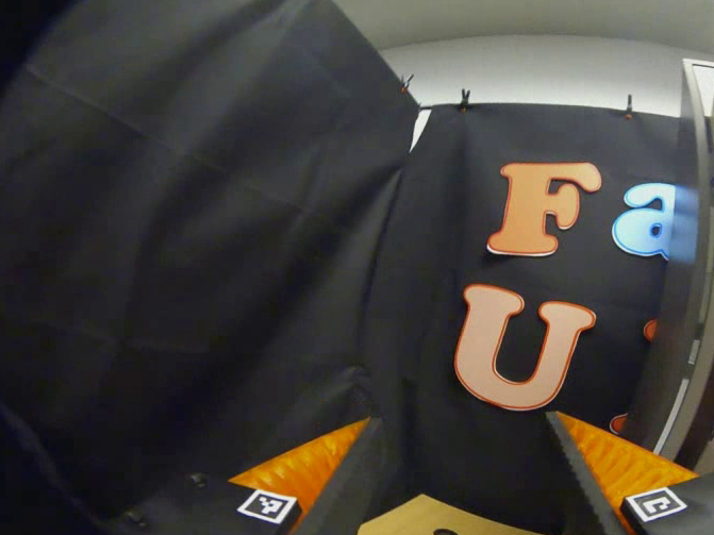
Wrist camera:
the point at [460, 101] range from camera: 46.0 inches
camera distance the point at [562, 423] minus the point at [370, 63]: -30.7 inches
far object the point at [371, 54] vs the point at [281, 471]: the point at [371, 54]
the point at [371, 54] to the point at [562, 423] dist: 44.7 inches
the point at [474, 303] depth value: 32.3 inches
